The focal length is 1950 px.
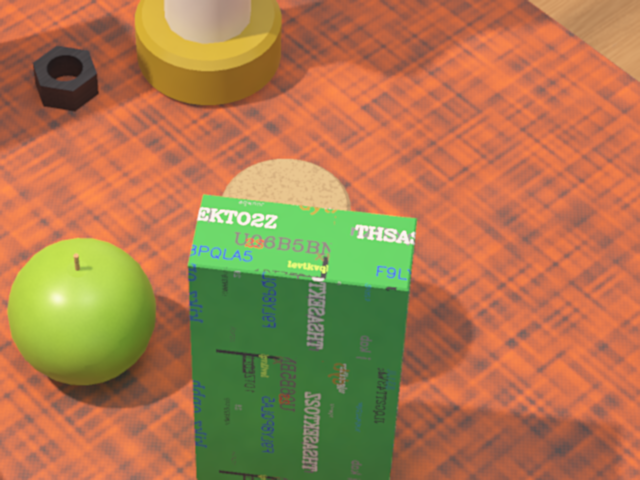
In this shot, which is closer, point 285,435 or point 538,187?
point 285,435

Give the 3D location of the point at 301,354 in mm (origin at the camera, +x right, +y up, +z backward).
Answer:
(-8, -49, -842)

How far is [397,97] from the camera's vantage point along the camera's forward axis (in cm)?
109.5

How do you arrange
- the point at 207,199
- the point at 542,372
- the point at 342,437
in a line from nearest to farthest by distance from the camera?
the point at 207,199 → the point at 342,437 → the point at 542,372

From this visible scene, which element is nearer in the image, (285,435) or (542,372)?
(285,435)

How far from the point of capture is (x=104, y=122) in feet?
3.532

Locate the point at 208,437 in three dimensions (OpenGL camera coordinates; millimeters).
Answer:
(-52, -91, -901)

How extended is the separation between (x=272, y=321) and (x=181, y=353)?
0.529 feet

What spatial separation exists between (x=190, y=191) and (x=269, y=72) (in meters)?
0.090

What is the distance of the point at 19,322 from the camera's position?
92.8 centimetres

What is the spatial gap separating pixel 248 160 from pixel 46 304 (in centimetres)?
18.4

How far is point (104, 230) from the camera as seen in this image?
3.371 feet

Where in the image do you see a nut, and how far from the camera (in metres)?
[62,67], 1.092 metres

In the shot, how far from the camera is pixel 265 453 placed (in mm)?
905

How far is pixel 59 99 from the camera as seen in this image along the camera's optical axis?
1.075 metres

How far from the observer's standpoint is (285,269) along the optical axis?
803 mm

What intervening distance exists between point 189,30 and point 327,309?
0.975 feet

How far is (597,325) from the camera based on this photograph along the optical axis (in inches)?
39.22
